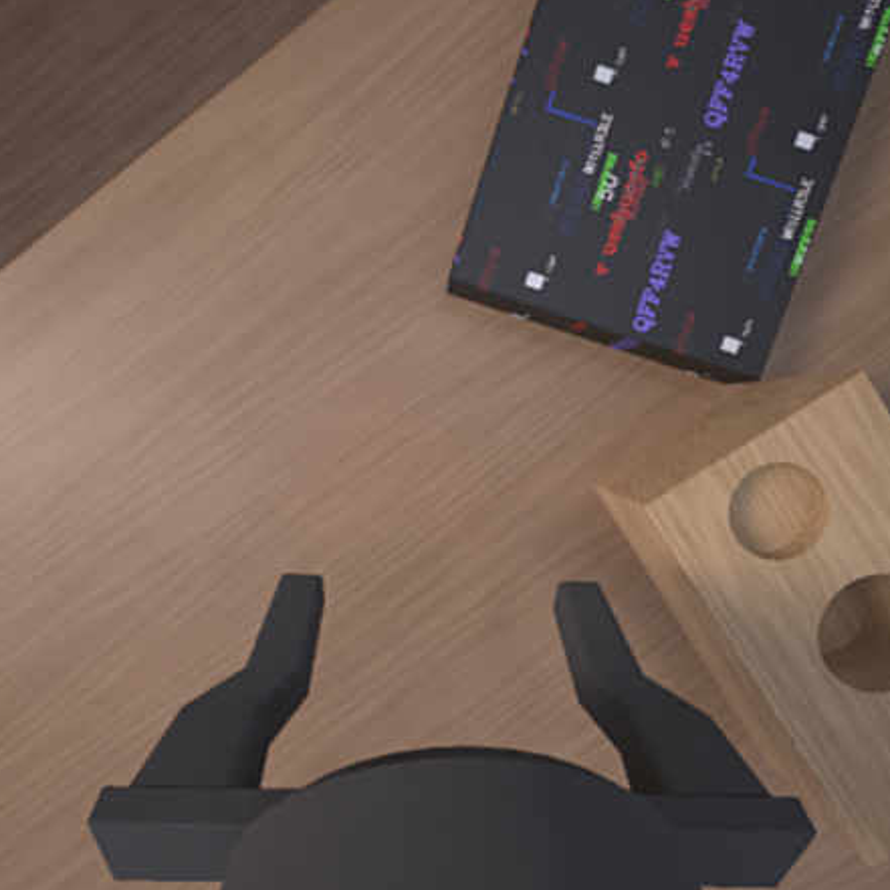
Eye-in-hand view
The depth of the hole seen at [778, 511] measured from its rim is 0.8 centimetres.
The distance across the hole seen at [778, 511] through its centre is 2.6 centimetres.
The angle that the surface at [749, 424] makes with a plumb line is 0°.
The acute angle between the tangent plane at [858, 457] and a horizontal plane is 0°.
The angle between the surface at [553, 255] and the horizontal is 0°.
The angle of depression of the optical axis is 87°.
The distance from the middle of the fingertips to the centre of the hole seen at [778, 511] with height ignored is 8.9 centimetres.
